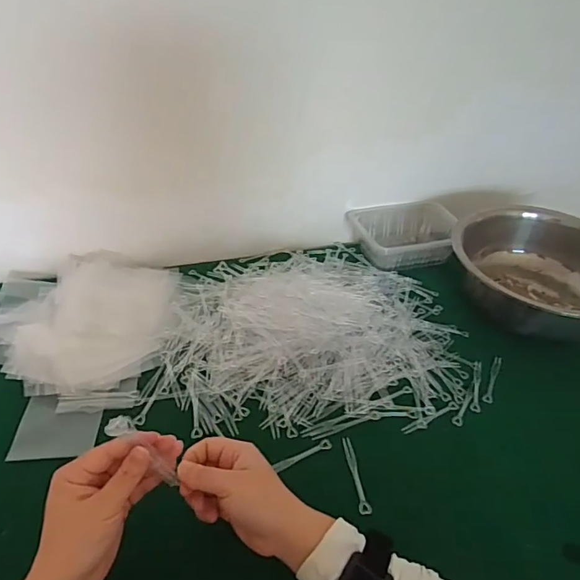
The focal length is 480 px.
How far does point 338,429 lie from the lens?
1.743 feet

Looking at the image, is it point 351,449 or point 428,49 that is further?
point 428,49

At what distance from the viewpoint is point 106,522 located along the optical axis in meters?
0.36

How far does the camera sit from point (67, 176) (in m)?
0.76

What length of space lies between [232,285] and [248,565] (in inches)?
13.67

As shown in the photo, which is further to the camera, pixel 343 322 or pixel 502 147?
pixel 502 147

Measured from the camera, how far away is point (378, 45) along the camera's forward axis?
806mm

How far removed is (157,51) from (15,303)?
40.1 centimetres

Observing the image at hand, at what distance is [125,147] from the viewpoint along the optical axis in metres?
0.76

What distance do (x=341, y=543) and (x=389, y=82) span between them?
0.73 meters

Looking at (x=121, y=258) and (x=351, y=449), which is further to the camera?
(x=121, y=258)

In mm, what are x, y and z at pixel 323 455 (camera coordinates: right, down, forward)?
(36, 177, 511)

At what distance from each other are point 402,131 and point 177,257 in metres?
0.46

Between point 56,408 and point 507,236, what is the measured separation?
25.84 inches

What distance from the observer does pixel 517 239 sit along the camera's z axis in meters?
0.74

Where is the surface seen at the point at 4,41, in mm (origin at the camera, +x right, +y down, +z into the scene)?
(-385, -335, 668)

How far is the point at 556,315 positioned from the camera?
0.65 m

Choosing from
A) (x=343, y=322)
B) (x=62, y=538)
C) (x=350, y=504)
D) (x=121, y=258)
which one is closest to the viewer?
(x=62, y=538)

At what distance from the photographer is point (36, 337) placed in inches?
23.49

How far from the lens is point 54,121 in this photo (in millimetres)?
730

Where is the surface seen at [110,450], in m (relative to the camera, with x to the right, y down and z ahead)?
(-0.142, 0.127, 0.387)

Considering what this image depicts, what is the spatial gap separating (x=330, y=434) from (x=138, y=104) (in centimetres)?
55.4

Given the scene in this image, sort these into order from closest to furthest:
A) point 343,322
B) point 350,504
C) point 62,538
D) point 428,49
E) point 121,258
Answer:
1. point 62,538
2. point 350,504
3. point 343,322
4. point 121,258
5. point 428,49
